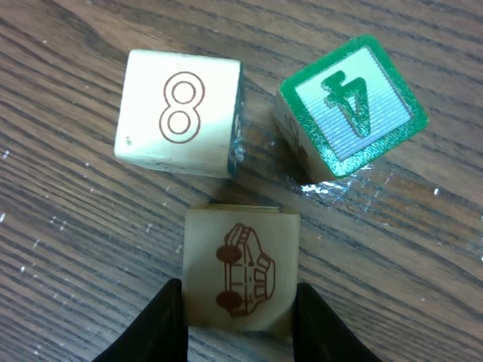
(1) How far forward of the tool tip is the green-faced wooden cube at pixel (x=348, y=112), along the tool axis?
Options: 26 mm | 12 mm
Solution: 12 mm
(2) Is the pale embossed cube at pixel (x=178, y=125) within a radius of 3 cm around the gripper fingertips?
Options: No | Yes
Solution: No
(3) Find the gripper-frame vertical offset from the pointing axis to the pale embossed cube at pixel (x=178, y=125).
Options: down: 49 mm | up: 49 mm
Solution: up: 49 mm
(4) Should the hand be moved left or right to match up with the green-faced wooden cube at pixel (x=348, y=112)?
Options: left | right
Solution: right
